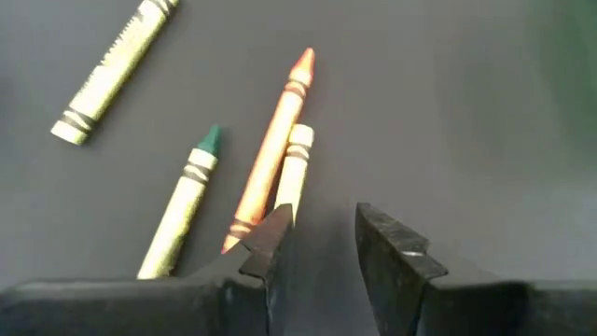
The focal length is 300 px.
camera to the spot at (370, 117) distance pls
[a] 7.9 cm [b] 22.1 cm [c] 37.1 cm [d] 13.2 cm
[d]
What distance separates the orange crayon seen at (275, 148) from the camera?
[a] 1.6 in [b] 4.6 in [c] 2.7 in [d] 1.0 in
[b]
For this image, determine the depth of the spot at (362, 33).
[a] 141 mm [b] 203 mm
[a]
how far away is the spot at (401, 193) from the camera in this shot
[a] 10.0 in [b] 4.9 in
[b]
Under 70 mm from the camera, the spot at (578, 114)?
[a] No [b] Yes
[a]
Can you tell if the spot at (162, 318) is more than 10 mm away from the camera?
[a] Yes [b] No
[a]
